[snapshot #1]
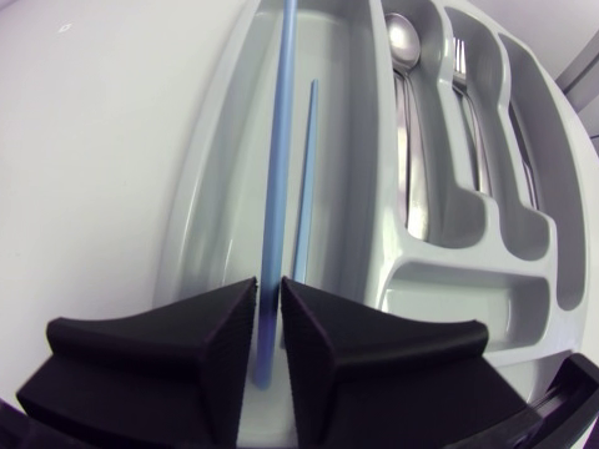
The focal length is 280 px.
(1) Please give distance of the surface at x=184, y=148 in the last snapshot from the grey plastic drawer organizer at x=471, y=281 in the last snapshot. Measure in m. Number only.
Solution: 0.187
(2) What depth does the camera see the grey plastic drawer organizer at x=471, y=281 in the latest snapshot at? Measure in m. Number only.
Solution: 0.133
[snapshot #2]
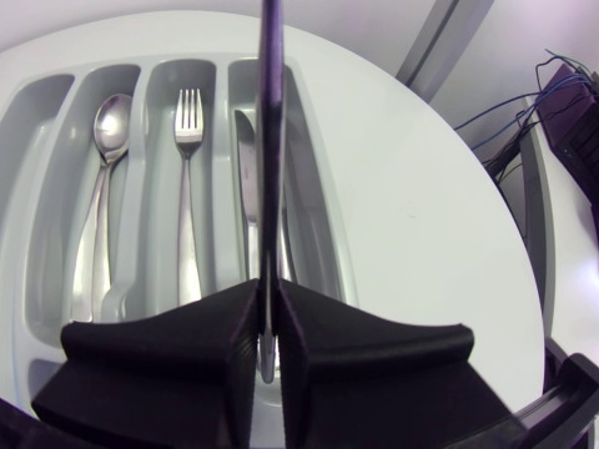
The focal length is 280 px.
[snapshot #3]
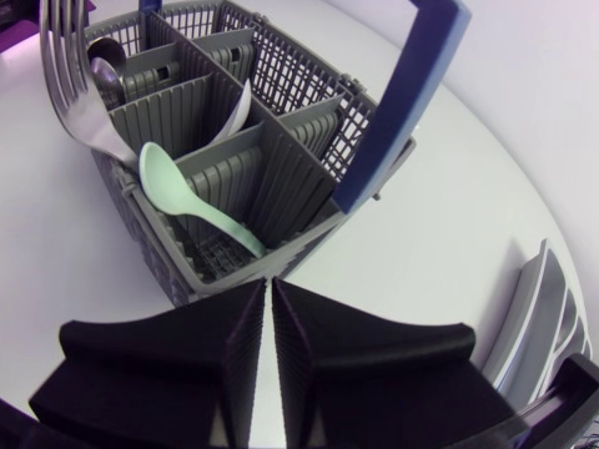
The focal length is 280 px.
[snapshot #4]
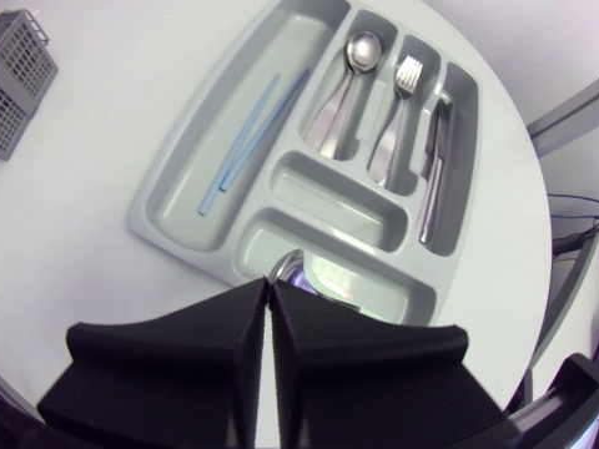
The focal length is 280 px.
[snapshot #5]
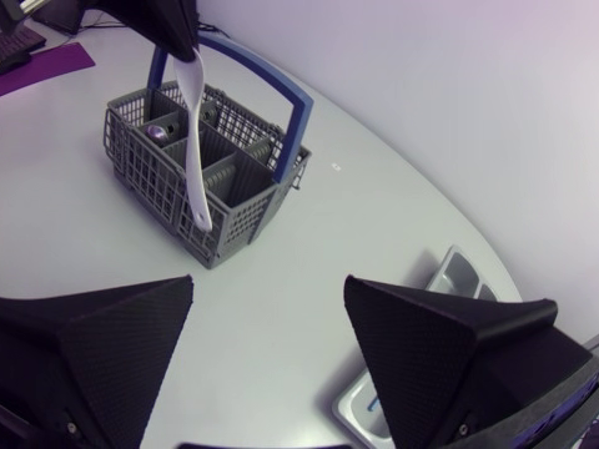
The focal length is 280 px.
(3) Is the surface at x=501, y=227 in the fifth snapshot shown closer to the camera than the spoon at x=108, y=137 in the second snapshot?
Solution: Nope.
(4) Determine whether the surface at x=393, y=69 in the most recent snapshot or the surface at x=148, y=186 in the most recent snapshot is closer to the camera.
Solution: surface at x=148, y=186 in the most recent snapshot
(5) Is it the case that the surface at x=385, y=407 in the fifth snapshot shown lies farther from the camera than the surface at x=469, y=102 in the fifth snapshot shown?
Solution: Nope.
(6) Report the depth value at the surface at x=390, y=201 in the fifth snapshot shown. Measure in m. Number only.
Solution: 0.557
